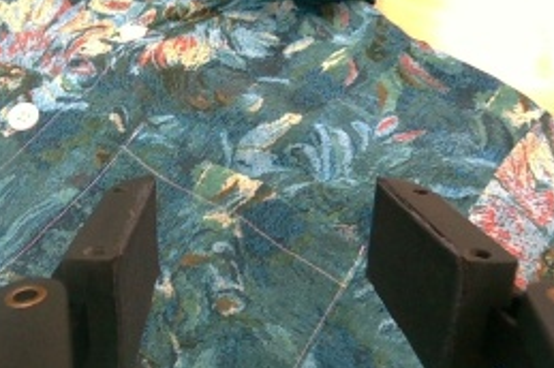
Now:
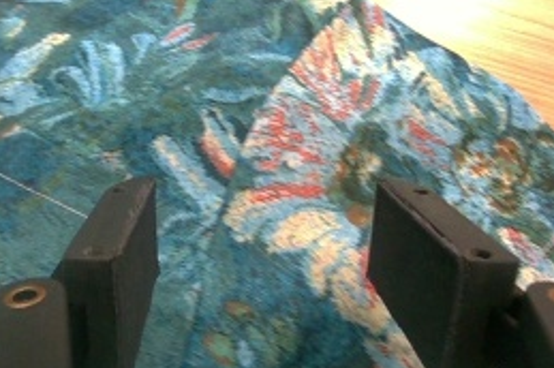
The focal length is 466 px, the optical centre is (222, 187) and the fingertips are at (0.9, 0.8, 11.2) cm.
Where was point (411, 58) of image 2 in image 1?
out of view
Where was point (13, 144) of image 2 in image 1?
[270, 207]
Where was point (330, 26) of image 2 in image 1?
[525, 139]
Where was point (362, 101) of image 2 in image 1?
out of view
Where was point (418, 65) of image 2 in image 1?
out of view
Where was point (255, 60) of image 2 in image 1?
[470, 164]
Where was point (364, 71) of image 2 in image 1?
out of view
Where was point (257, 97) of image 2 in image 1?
[472, 196]
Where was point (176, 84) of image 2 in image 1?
[400, 174]
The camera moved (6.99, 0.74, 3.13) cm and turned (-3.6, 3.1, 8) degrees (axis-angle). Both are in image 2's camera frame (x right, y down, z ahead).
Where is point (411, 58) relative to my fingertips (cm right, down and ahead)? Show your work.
Match in image 1: out of view, so can't triangulate
Estimated depth ≈ 15.2 cm
Right of the camera = (x - centre x) * depth / focal length = (411 - 222) * 15.2 / 466 = 6.2 cm
Down from the camera = (y - centre y) * depth / focal length = (58 - 187) * 15.2 / 466 = -4.2 cm
Offset = (right, down, depth) - fingertips = (6.2, -4.2, 15.2) - (0.9, 0.8, 11.2) = (5.3, -5.0, 4.0) cm
If I closed now, would that point be between the fingertips? no
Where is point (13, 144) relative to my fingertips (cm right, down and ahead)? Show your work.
Match in image 1: (270, 207)
Lens distortion: small
Without the rotation = (270, 207) rotated by (3.6, -3.1, -8) degrees = (245, 173)
Disparity in x = 245 - 13 = 232 px
Pixels from centre = 245 - 222 = 23 px
Depth = (focal length * move right - pixels from centre * move ahead) / disparity = (466 * 6.99 - 23 * 3.13) / 232 = (3257.34 - 71.99) / 232 = 3185.35 / 232 = 13.7 cm
Right of the camera = (x - centre x) * depth / focal length = (13 - 222) * 13.7 / 466 = -6.1 cm
Down from the camera = (y - centre y) * depth / focal length = (144 - 187) * 13.7 / 466 = -1.3 cm
Offset = (right, down, depth) - fingertips = (-6.1, -1.3, 13.7) - (0.9, 0.8, 11.2) = (-7.0, -2.1, 2.5) cm
If I closed now, would that point be between the fingertips? no
